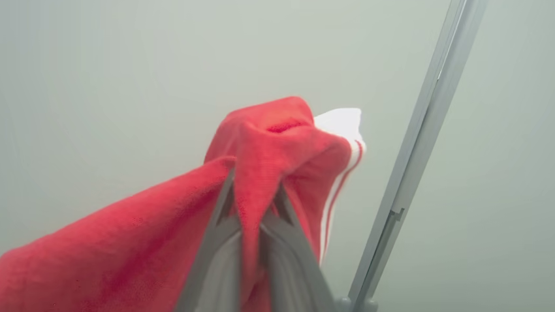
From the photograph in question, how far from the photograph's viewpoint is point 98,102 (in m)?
0.587

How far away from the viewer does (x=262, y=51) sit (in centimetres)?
59.3

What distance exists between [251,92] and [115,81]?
0.257 m

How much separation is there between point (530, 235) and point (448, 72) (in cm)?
45.2

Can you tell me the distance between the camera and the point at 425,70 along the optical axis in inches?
25.34

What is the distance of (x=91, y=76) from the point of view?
568 mm

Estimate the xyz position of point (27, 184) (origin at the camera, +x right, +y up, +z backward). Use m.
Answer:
(-0.513, -0.060, -0.628)

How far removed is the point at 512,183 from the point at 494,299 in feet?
1.026

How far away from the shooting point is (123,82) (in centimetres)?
58.0

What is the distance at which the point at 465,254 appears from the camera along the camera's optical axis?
798 millimetres

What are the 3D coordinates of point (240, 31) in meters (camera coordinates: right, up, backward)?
(-0.068, 0.228, -0.576)

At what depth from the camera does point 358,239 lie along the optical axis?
2.478 feet

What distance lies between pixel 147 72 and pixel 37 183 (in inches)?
13.05

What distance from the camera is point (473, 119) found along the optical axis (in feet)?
2.276

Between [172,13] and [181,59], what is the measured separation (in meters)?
0.083

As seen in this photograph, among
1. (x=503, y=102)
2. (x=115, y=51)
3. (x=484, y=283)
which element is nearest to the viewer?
(x=115, y=51)

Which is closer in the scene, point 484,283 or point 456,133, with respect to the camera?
point 456,133

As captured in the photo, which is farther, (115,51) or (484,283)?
(484,283)

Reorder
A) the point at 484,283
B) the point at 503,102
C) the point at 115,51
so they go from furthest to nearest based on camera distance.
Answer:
the point at 484,283 > the point at 503,102 > the point at 115,51

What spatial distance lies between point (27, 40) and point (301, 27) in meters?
0.502

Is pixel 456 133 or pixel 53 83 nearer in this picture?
pixel 53 83

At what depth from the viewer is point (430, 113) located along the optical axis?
0.682m

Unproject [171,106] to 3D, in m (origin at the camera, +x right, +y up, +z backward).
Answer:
(-0.205, 0.094, -0.607)
